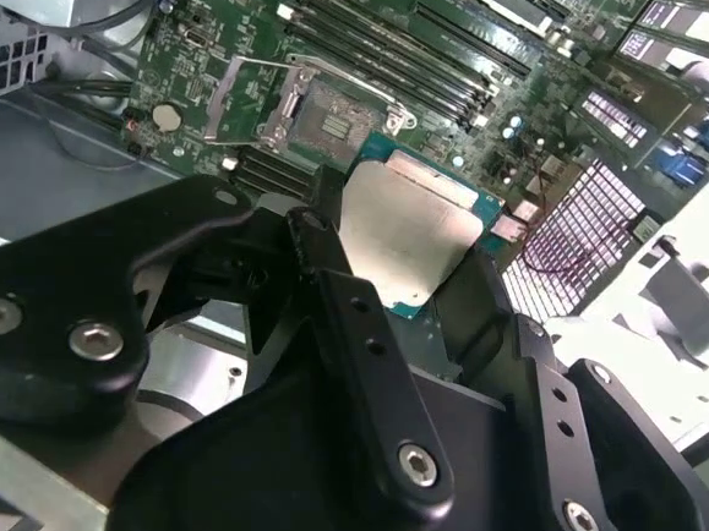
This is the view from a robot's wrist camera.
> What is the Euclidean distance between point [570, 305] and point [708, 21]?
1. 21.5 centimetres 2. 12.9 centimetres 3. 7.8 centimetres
1
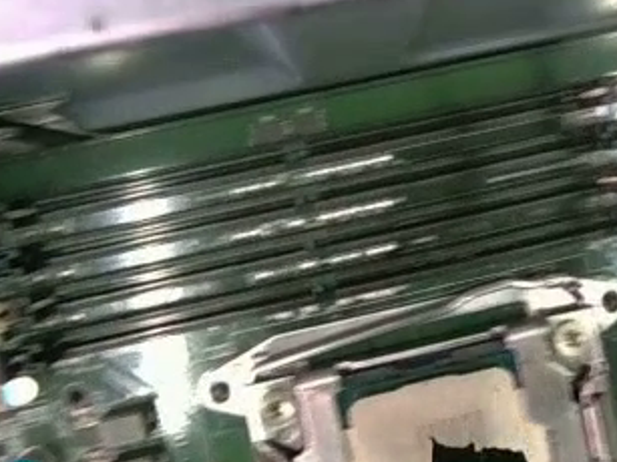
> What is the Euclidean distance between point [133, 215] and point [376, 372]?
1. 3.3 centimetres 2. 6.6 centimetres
2
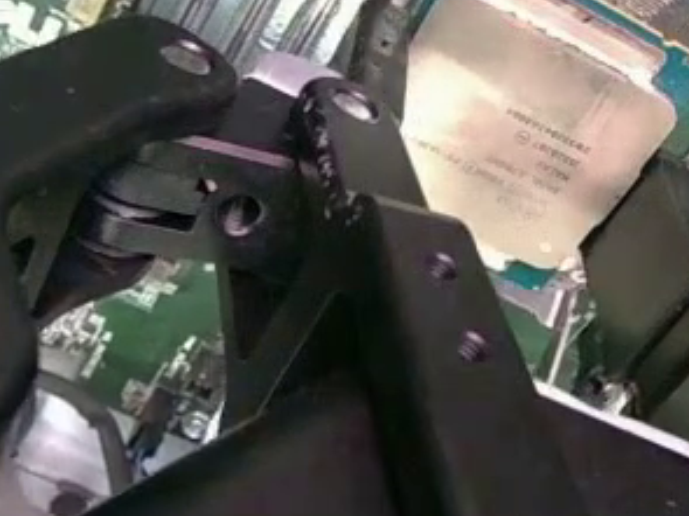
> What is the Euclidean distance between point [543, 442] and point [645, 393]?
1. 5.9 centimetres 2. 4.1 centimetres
1
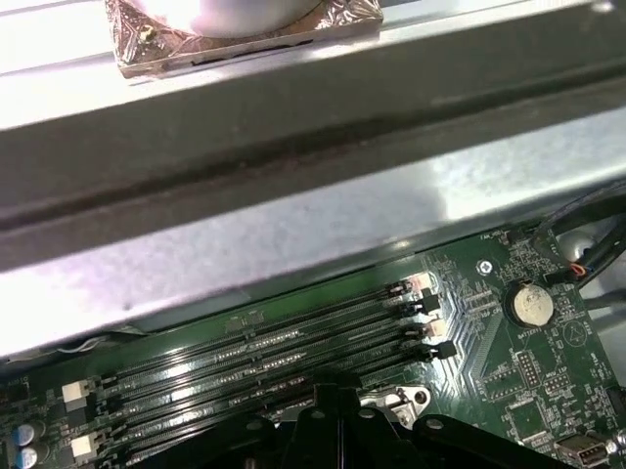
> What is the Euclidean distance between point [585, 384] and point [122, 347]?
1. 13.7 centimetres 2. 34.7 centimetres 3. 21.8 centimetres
3
